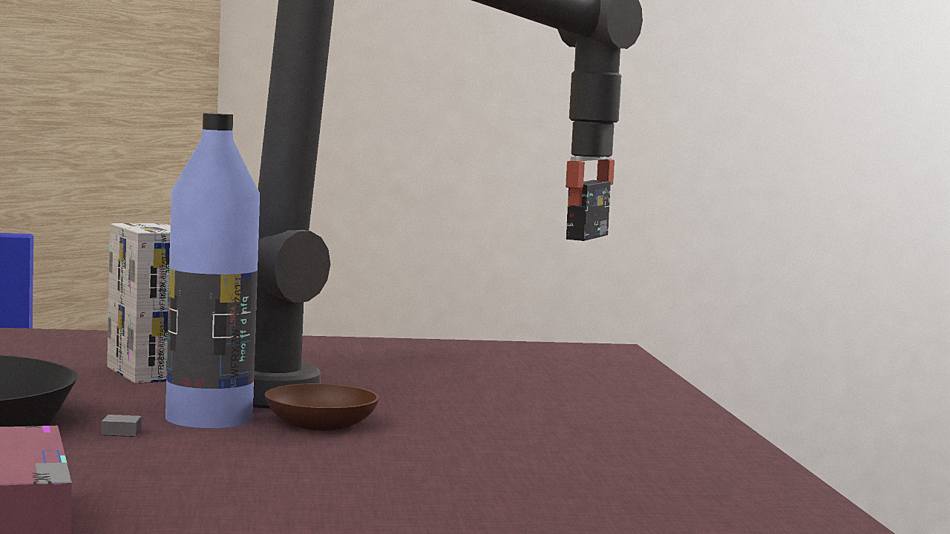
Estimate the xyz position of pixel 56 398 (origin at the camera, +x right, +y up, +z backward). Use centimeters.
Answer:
(-40.1, -12.6, -140.7)

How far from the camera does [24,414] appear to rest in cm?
137.5

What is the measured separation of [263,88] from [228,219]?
136.27 inches

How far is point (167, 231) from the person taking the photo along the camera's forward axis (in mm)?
1658

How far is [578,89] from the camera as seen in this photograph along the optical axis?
1942mm

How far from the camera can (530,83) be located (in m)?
4.21

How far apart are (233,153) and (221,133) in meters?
0.02

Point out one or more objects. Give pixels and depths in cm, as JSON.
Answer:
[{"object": "bowl", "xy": [321, 399], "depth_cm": 155.1}]

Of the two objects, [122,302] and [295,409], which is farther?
[122,302]

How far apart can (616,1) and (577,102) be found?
0.14 metres

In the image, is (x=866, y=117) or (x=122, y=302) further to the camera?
(x=866, y=117)

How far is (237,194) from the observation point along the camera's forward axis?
4.749 feet

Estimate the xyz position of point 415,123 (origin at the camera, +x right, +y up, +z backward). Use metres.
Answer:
(-0.181, 0.436, -4.468)

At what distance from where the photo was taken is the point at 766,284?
12.535ft

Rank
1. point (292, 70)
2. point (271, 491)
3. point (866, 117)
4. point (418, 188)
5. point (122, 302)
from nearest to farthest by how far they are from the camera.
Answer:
point (271, 491), point (292, 70), point (122, 302), point (866, 117), point (418, 188)

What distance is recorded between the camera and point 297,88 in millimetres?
1555

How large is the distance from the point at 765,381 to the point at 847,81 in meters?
0.80

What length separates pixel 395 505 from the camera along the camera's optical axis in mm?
1232
